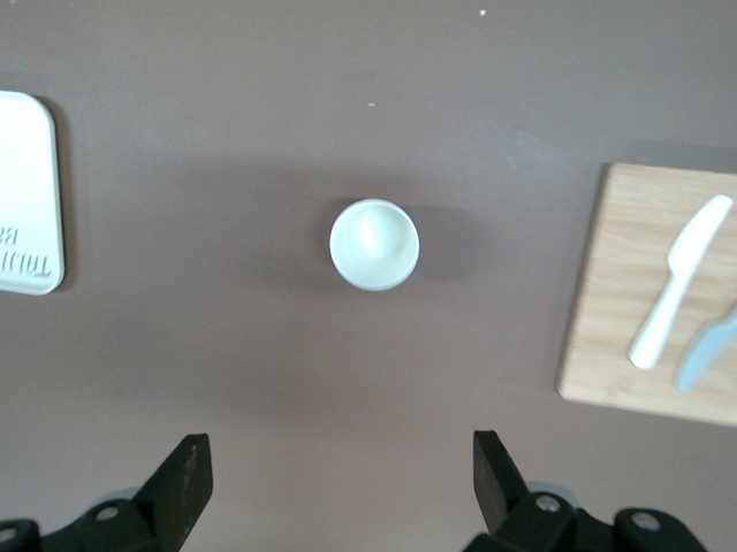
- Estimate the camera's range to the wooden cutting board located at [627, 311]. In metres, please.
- 0.427 m
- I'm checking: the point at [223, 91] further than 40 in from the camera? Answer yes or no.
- no
